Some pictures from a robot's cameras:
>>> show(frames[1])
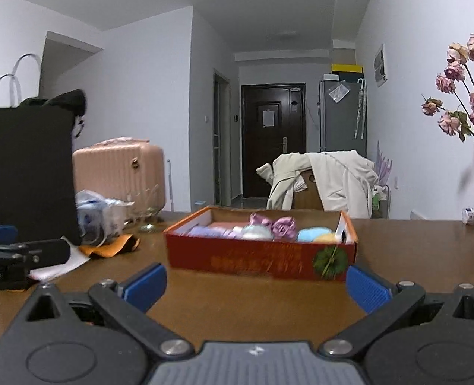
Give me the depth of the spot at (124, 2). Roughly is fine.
~246 cm
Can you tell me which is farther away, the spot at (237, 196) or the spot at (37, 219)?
The spot at (237, 196)
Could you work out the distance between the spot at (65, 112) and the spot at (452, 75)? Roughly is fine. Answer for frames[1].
~97 cm
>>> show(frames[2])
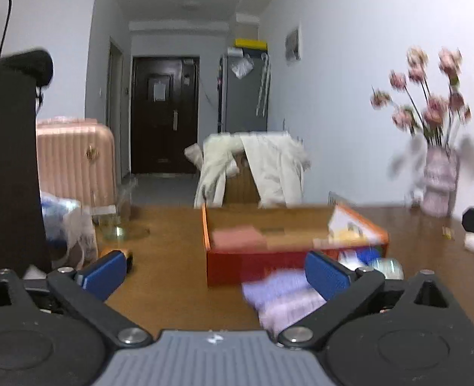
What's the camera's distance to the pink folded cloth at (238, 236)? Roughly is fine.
~55 cm
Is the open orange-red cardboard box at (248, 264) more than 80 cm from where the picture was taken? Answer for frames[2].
No
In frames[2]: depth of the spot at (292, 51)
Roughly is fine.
~233 cm
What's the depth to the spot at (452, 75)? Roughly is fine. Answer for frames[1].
~53 cm
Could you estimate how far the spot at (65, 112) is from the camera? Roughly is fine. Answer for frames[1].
~51 cm
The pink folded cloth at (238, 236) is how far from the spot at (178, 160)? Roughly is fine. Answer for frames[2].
~446 cm
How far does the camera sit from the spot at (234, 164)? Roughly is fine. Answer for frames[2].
~135 cm
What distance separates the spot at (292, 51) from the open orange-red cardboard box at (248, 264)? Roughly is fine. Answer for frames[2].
~242 cm
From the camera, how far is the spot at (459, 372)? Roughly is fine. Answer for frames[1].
~3 cm
